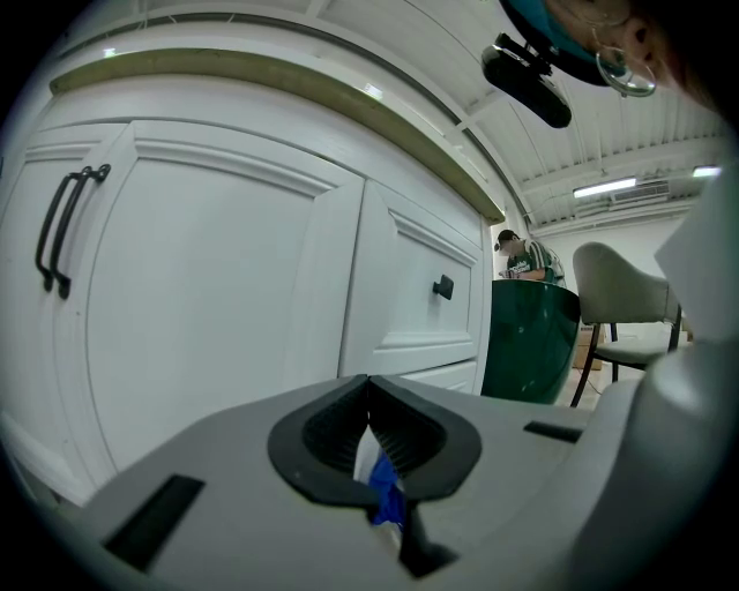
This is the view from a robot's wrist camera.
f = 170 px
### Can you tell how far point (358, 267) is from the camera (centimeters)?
The camera is 17.1 centimeters from point (358, 267).

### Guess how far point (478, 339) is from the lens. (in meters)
Approximately 0.311 meters.

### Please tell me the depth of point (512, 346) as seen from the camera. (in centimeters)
The depth is 68.1 centimeters.

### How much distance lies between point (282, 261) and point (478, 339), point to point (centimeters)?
It's about 36.2 centimeters.

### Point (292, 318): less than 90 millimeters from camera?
No

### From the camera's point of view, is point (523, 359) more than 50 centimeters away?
Yes

